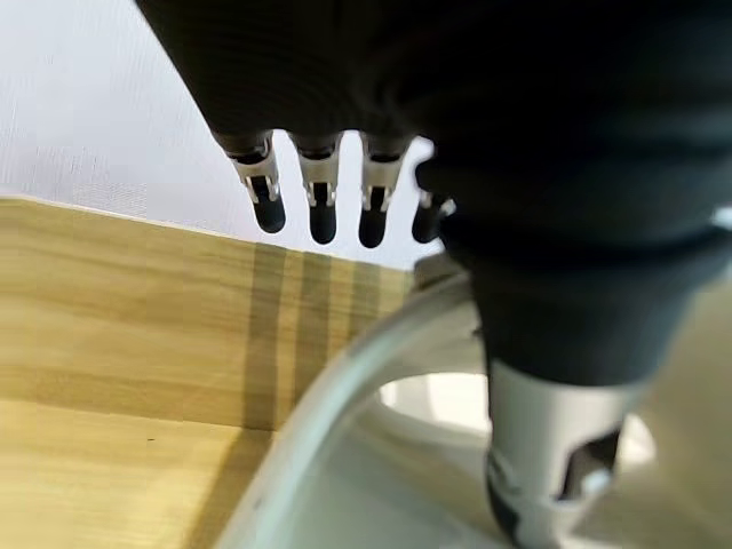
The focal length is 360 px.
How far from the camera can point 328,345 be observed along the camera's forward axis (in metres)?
0.139

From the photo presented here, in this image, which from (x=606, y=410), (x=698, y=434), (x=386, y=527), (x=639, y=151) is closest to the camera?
(x=639, y=151)

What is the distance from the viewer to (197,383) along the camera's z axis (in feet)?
0.425

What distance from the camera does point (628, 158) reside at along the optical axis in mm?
45

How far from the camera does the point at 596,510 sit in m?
0.182

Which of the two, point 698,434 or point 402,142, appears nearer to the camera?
point 402,142

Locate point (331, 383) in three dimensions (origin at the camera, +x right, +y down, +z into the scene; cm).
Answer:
(-1.3, 2.7, 11.0)

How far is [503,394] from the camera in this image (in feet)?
0.239

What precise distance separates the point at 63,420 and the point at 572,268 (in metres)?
0.158

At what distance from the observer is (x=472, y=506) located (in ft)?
0.374

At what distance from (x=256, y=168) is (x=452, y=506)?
141mm

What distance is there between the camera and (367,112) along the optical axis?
0.065 metres

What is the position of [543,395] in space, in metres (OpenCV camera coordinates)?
(0.033, 0.019, 0.068)

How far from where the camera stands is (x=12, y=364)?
118 millimetres

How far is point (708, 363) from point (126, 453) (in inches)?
8.38

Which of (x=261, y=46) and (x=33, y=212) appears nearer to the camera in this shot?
(x=261, y=46)

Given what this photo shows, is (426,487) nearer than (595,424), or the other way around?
(595,424)

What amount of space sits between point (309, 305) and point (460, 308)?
6.7cm

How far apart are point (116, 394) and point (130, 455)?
22mm

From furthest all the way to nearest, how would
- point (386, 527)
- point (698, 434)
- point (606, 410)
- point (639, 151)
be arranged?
point (698, 434) > point (386, 527) > point (606, 410) > point (639, 151)

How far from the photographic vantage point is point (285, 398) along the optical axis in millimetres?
135

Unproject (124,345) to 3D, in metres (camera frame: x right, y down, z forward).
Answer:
(-0.087, 0.018, 0.125)

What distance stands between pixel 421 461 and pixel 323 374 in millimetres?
45
